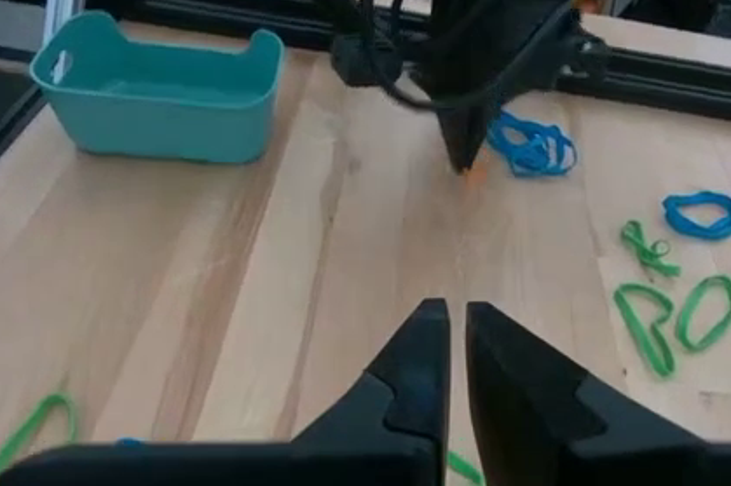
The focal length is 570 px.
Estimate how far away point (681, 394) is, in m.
0.333
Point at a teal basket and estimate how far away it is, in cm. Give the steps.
Position in the image: (149, 100)
Endpoints: (32, 75), (275, 101)
Apparent span = sqrt((275 - 32)^2 + (101 - 75)^2) = 244 px
Actual span ≈ 15.1 cm
Distance = focal length * actual span / apparent span = 570 * 15.1 / 244 = 35.3 cm
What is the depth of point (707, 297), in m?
0.390
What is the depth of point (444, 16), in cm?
34.2
